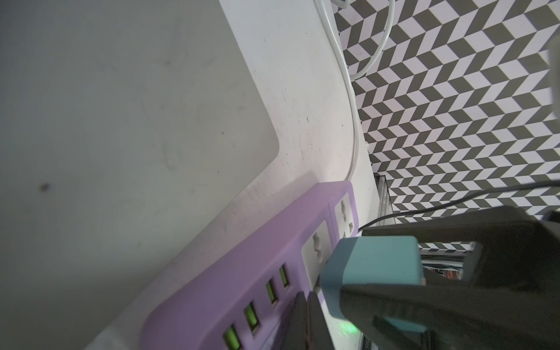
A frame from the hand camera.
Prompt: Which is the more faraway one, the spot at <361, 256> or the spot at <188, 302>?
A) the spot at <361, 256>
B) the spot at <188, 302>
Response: A

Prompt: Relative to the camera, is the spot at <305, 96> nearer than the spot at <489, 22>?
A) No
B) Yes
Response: B

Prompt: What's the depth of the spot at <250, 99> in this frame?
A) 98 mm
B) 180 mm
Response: A

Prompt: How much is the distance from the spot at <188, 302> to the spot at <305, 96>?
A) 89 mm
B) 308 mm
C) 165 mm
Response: C

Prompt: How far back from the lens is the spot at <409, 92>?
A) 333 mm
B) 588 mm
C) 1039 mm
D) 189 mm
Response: A

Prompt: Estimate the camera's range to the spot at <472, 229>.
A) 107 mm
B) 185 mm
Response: A

